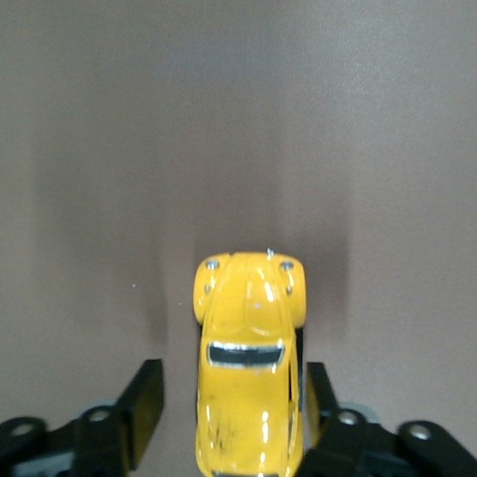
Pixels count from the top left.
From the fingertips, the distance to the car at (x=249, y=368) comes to 3.7 centimeters.
